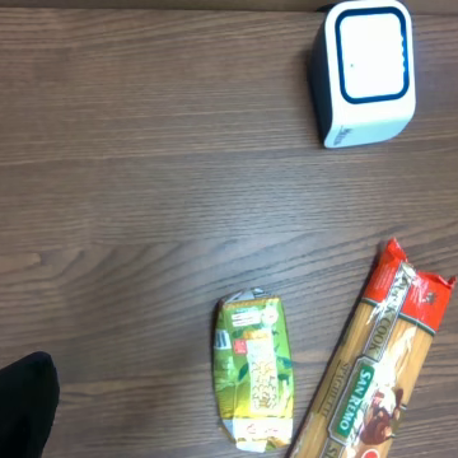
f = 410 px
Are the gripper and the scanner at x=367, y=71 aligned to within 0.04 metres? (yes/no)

No

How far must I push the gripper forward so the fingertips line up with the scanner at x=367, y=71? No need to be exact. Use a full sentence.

The axial distance from the jaws to the scanner at x=367, y=71 is 35 centimetres.

